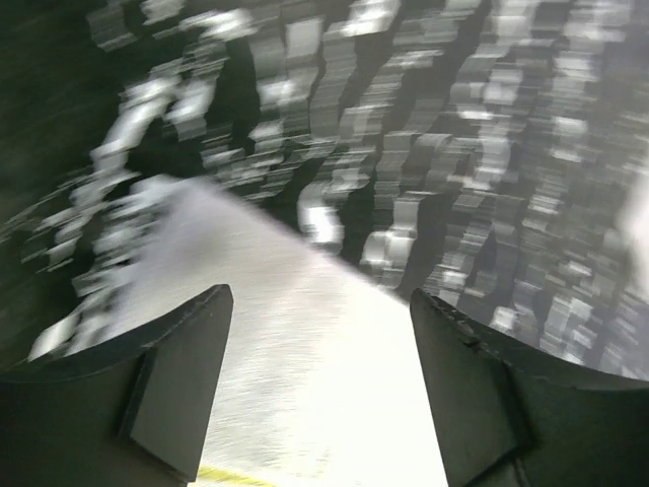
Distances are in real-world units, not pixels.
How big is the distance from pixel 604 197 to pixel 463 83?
293 millimetres

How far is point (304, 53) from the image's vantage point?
198 mm

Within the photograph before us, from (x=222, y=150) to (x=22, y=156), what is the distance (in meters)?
0.07

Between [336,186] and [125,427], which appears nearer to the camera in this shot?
[125,427]

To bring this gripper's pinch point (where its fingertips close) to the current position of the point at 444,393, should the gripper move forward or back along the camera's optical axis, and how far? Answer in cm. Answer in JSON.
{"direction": "back", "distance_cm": 3.8}

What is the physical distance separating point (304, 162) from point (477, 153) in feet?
0.51

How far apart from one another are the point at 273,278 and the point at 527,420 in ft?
0.49

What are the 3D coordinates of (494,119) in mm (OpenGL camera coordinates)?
(130, 99, -303)

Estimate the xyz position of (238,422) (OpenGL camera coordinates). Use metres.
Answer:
(-0.045, -0.090, -0.201)

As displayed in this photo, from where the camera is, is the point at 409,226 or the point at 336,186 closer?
the point at 336,186

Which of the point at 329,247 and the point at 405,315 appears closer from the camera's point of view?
the point at 329,247

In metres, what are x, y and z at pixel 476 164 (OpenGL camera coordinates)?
(0.113, 0.062, -0.296)

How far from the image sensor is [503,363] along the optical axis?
7.9 cm

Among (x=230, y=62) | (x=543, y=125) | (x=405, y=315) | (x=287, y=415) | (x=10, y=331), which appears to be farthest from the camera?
(x=543, y=125)

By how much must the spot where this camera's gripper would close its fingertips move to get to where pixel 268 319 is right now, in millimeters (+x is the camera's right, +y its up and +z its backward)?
(-28, -18, -54)

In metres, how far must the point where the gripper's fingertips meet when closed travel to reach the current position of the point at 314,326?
0.08

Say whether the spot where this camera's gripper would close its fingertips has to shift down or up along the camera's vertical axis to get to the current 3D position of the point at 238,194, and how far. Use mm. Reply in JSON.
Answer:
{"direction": "up", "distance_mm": 44}

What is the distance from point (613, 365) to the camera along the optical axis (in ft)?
1.77

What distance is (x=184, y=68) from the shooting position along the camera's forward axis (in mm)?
165

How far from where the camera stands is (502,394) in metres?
0.08

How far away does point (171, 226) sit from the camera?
0.17 metres

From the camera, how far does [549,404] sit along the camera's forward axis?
61 mm

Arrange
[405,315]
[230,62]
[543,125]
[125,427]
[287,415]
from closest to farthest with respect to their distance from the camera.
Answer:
[125,427]
[230,62]
[287,415]
[405,315]
[543,125]

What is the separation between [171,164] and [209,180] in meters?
0.02

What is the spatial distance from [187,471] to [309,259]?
12.7cm

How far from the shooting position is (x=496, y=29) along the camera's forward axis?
0.29m

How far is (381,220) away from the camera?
0.24 m
